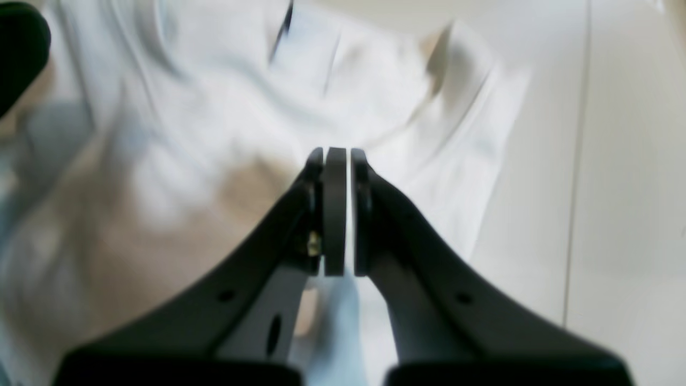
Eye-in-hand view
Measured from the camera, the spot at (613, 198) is 22.6 centimetres away.
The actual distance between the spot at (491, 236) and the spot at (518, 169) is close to 5.8 centimetres.
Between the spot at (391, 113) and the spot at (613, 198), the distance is 18.7 centimetres.
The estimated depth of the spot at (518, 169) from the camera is 21.8 centimetres.
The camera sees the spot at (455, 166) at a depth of 21.1 centimetres.
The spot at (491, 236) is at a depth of 20.2 centimetres.
